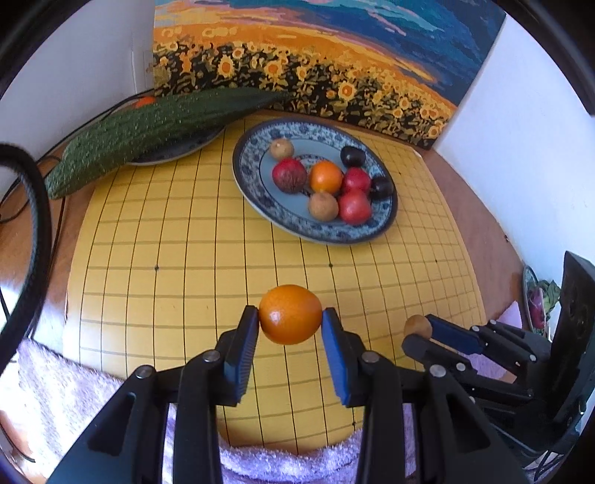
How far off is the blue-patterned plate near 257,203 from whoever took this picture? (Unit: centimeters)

17.9 centimeters

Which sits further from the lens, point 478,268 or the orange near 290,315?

point 478,268

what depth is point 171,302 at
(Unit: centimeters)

14.7 centimeters

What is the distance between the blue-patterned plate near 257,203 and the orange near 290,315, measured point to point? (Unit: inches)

4.0 inches

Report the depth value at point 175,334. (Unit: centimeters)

13.9 centimeters

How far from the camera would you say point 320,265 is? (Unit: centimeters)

18.8 centimeters

